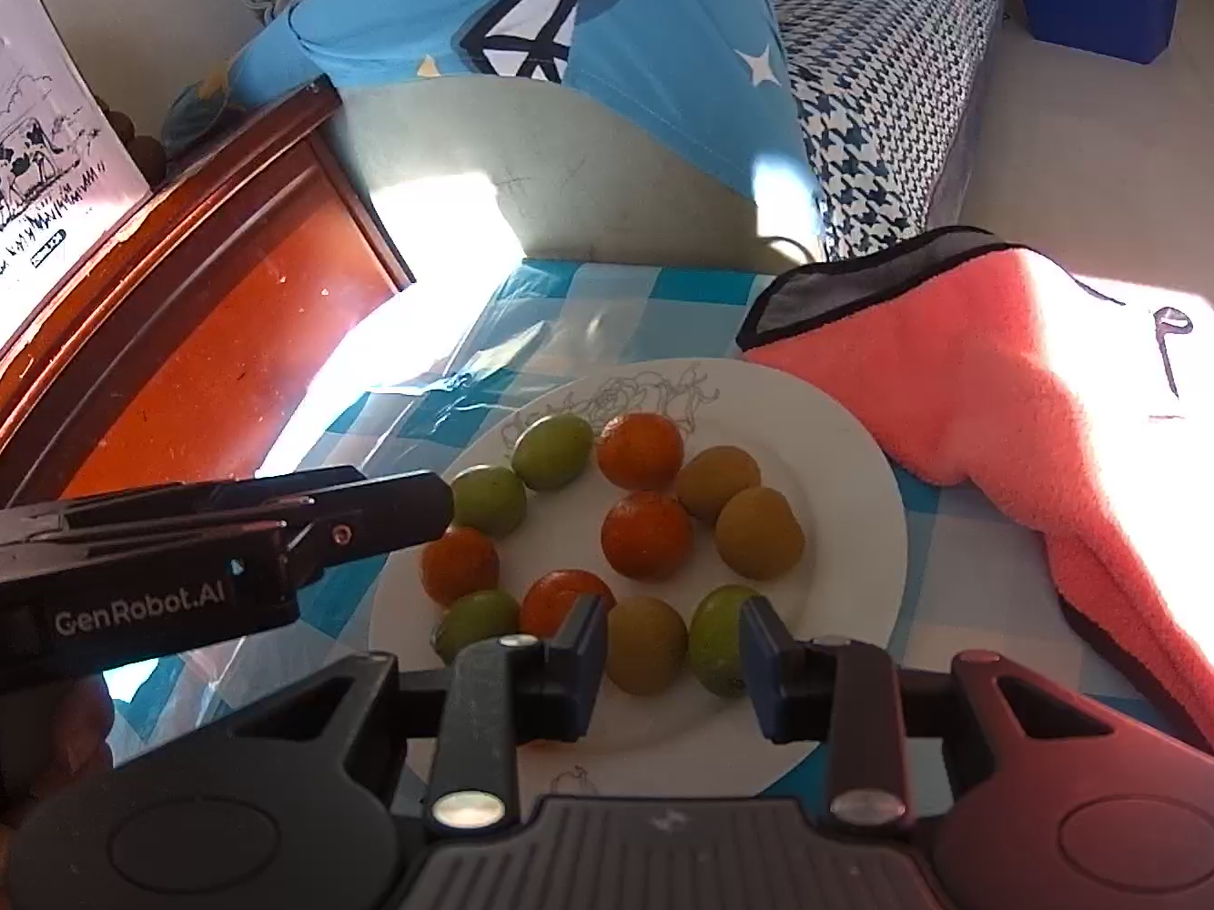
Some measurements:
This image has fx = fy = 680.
**Question:** From what you can see, is the green fruit at (551, 453) too wide to fit between fingers opened to 2.7 inches?
a. No
b. Yes
**Answer:** a.

**Question:** In terms of distance from the camera, is the white plate at (688, 741) closer or farther than the green fruit at (551, 453)?
a. closer
b. farther
**Answer:** a.

**Question:** Considering only the image's vertical axis, to reach the white plate at (688, 741), which way does the green fruit at (551, 453) need to move?
a. up
b. down
**Answer:** b.

